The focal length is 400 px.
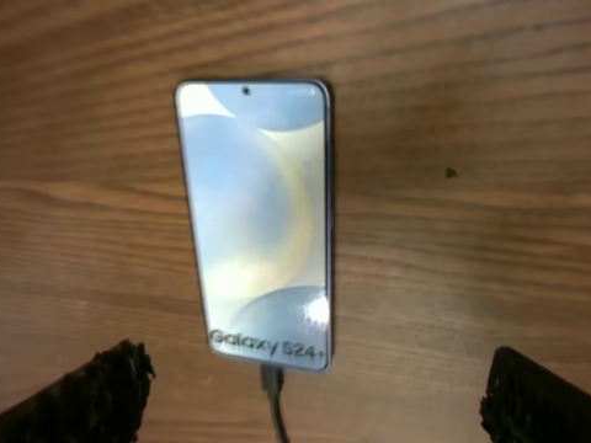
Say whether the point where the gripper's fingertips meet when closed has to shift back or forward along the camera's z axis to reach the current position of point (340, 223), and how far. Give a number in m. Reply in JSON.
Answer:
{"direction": "forward", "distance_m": 0.102}

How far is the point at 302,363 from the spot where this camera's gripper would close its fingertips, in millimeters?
137

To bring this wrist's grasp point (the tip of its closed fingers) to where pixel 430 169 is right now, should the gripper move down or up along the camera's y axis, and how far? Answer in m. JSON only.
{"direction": "up", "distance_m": 0.058}

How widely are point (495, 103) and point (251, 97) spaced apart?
10.4 centimetres

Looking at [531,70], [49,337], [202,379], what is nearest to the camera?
[531,70]

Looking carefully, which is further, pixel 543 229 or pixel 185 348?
pixel 185 348

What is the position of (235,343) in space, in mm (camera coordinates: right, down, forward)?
(-34, 71, 234)

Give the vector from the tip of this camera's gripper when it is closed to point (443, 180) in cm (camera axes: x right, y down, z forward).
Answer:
(6.0, -5.3, 8.0)

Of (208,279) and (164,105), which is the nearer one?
(164,105)

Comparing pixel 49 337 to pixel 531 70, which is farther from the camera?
pixel 49 337

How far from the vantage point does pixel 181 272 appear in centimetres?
23.9

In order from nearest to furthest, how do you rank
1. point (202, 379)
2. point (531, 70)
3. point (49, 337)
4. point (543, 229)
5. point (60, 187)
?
point (531, 70), point (543, 229), point (60, 187), point (202, 379), point (49, 337)

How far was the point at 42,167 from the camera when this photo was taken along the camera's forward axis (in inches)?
9.46

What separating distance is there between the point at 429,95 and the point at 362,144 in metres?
0.035

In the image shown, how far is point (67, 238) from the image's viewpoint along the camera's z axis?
256mm

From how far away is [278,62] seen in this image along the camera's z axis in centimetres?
17.7

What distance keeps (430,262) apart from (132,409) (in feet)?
0.474

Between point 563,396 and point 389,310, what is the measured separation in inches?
5.60

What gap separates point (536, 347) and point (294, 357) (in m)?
0.125

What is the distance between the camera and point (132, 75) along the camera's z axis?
0.661 ft

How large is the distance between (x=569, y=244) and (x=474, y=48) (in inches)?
3.74

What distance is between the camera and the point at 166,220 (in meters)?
0.228

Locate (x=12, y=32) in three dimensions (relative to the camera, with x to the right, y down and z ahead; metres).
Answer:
(-0.144, -0.097, 0.213)

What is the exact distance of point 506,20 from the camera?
0.478 feet

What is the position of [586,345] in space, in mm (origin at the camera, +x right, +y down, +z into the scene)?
(141, 60, 182)

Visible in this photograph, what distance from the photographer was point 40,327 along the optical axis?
0.297 meters

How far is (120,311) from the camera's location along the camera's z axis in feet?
0.875
